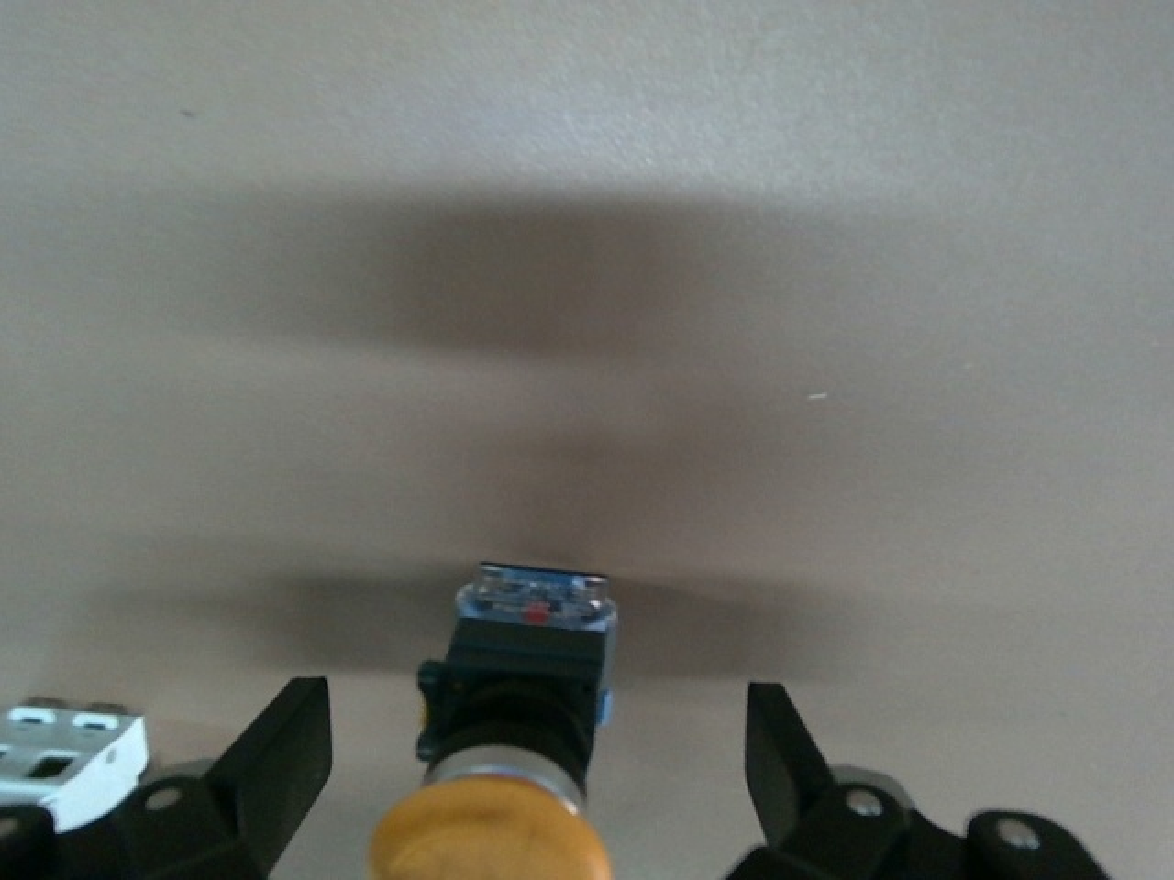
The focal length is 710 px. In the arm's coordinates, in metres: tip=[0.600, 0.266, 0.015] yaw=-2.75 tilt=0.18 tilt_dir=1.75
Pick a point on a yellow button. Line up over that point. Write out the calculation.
Yellow button: at (512, 734)
Spot straight below the gripper: (552, 650)
Offset right in the picture ≈ -0.002 m
Offset up in the picture ≈ 0.021 m, after correcting for the viewing angle (in raw pixels, the point is below the landing spot)
Picture right, in the arm's axes = (cos(yaw), sin(yaw)) = (cos(-2.75), sin(-2.75)) = (-0.924, -0.382)
Picture up, in the arm's axes = (-sin(yaw), cos(yaw)) = (0.382, -0.924)
Move = offset right × picture right + offset up × picture up = -0.002 × (-0.924, -0.382) + 0.021 × (0.382, -0.924) = (0.010, -0.019) m
Target = tip + move = (0.600, 0.266) + (0.010, -0.019) = (0.610, 0.247) m
Distance to move = √(0.010² + (-0.019)²) = 0.021 m
Lined up already (within 0.02 m)? 0.021 ≥ 0.02, so no
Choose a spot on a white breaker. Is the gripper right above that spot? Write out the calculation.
White breaker: at (63, 741)
Spot straight below the gripper: (552, 650)
Offset right in the picture ≈ -0.125 m
Offset up in the picture ≈ -0.021 m
Picture right, in the arm's axes = (cos(yaw), sin(yaw)) = (cos(-2.75), sin(-2.75)) = (-0.924, -0.382)
Picture up, in the arm's axes = (-sin(yaw), cos(yaw)) = (0.382, -0.924)
Move = offset right × picture right + offset up × picture up = -0.125 × (-0.924, -0.382) + (-0.021) × (0.382, -0.924) = (0.107, 0.067) m
Target = tip + move = (0.600, 0.266) + (0.107, 0.067) = (0.707, 0.333) m
Distance to move = √(0.107² + 0.067²) = 0.126 m
Lined up (within 0.02 m)? 0.126 ≥ 0.02, so no
